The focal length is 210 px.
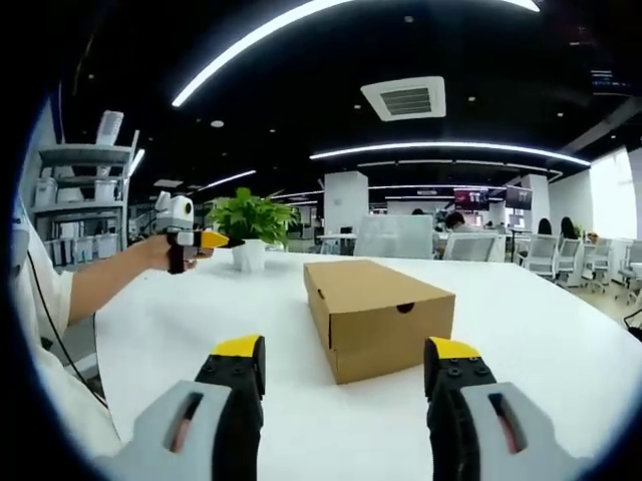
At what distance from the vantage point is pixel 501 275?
0.618 meters

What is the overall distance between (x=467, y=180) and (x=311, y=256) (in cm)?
549.7

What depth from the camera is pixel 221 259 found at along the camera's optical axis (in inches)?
42.62

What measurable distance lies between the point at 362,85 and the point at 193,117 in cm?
249.5

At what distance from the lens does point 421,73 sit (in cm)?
155.4

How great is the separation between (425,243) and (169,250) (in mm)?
1126

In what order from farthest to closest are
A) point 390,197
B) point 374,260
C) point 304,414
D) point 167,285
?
1. point 390,197
2. point 374,260
3. point 167,285
4. point 304,414

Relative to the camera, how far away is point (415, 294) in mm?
236

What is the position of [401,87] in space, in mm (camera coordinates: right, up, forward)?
(724, 1758, 1797)

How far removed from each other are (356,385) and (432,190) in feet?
17.574

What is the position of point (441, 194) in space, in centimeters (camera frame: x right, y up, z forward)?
(261.5, 124.0, 471.0)

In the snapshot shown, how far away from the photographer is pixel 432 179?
16.077 feet

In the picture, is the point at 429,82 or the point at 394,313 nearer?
the point at 394,313

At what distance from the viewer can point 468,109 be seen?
6.887 feet

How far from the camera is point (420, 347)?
0.722 feet

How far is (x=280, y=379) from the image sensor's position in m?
0.207

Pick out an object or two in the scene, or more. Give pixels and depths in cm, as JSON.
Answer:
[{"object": "potted green plant", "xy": [251, 228], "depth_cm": 75.9}]

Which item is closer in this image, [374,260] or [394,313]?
[394,313]
